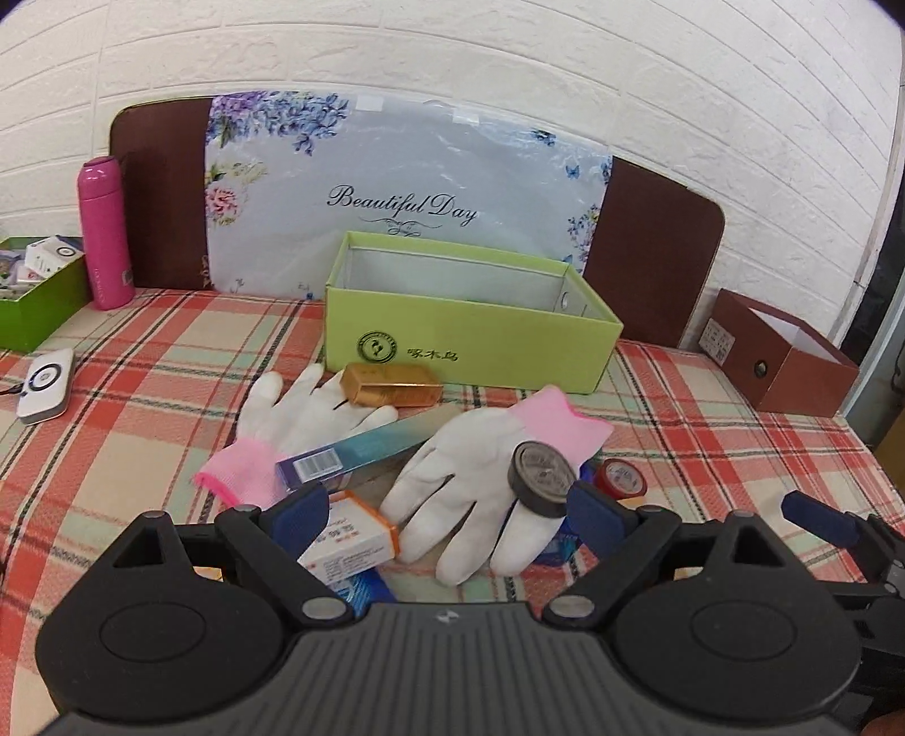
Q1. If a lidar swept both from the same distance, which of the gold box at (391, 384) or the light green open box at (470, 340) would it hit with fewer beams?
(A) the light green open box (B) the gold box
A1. (B)

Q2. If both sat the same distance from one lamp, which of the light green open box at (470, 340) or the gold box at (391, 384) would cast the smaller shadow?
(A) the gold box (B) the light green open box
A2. (A)

